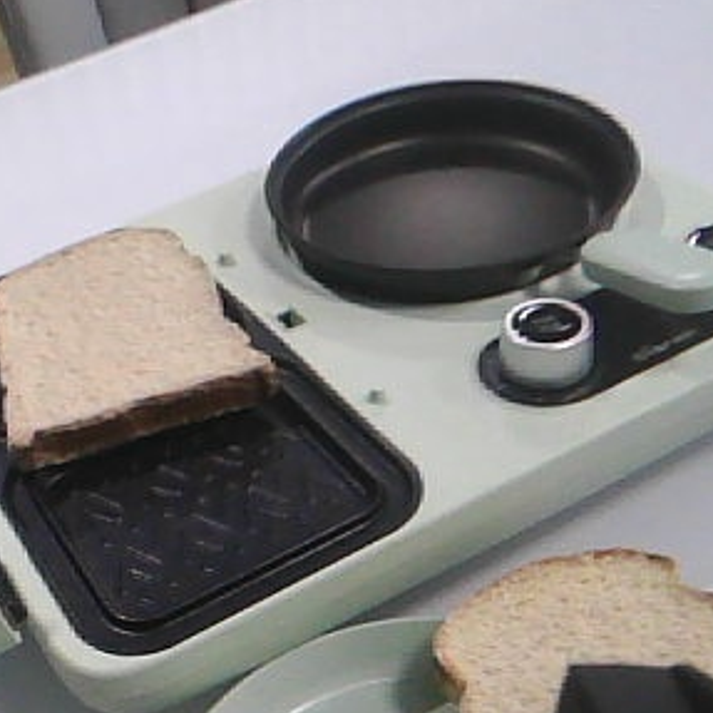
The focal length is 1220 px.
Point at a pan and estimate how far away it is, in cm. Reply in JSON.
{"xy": [458, 190], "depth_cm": 58.2}
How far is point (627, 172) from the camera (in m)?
0.535
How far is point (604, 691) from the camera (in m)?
0.098
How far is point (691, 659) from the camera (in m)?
0.394
